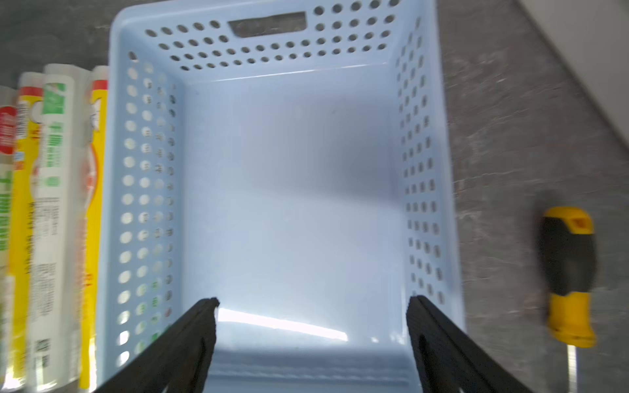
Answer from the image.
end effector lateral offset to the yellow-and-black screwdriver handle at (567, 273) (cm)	right by 21.5
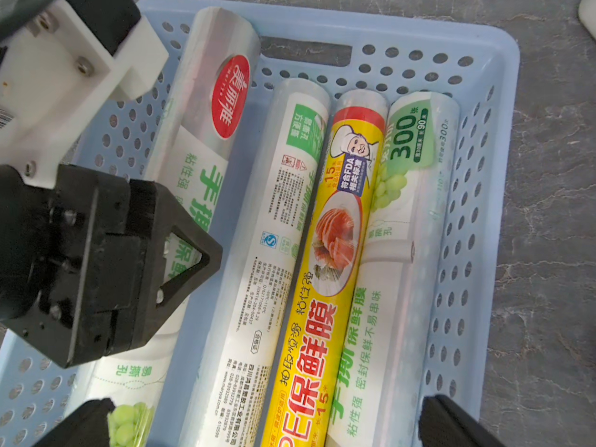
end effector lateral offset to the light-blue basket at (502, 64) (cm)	right by 13.8
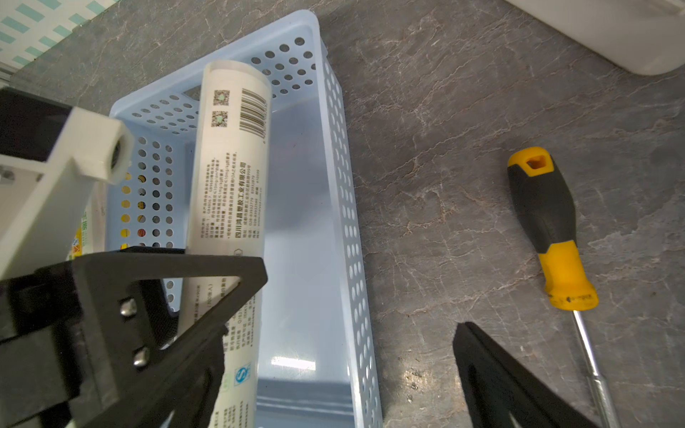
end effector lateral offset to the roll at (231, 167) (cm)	left by 6.9
